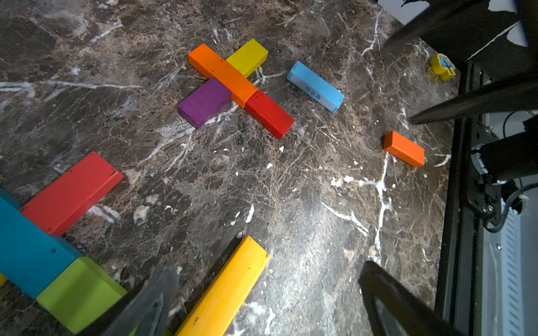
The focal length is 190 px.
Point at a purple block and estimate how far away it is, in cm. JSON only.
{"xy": [208, 99], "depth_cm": 21.7}
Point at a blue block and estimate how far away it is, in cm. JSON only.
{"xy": [303, 77], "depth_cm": 27.2}
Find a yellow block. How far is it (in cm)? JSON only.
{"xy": [208, 321], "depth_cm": 15.0}
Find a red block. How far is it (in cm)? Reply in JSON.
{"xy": [60, 204], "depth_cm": 14.8}
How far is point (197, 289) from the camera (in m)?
0.168
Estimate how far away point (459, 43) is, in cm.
46.4
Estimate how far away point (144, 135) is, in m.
0.198
